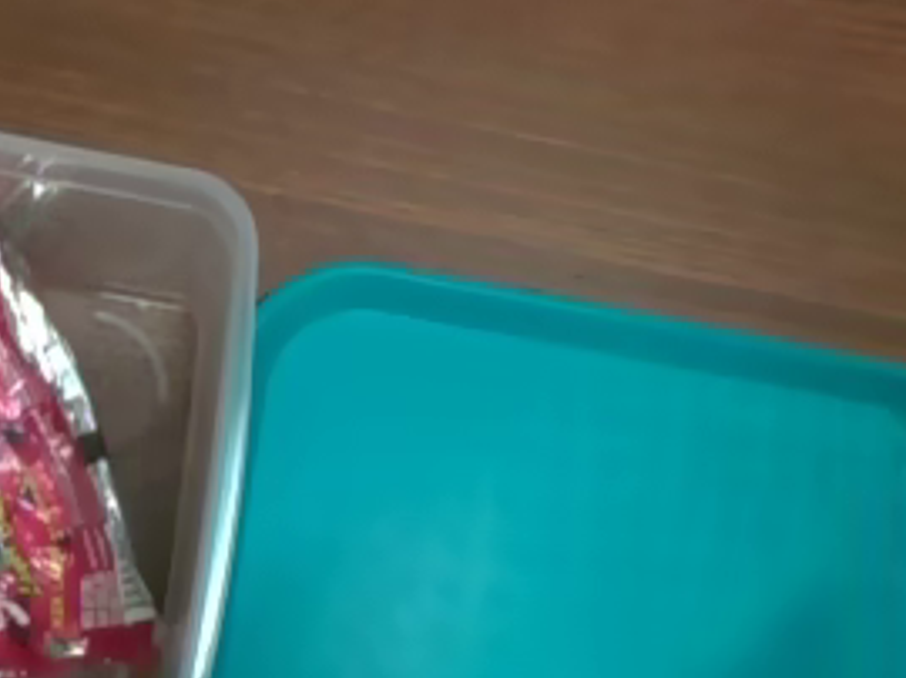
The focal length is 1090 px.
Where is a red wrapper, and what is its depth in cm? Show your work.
Pixel: (58, 589)
Opposite edges: (12, 260), (70, 669)
Size in pixels = sqrt((70 - 12)^2 + (669 - 260)^2) = 413 px
Real size: about 13.1 cm
Distance = focal length * real size / size in pixels = 1090 * 13.1 / 413 = 34.6 cm
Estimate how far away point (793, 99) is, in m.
0.454
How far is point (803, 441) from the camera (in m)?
0.428
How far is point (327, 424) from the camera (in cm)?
39.2
